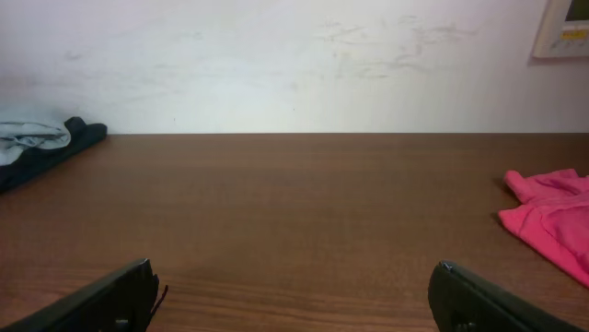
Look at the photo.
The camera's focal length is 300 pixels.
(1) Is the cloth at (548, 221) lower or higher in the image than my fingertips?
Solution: higher
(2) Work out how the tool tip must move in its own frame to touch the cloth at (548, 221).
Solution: right 288 mm; down 125 mm; forward 206 mm
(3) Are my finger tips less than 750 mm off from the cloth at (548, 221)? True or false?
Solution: true
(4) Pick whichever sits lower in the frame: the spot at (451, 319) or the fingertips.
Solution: the spot at (451, 319)
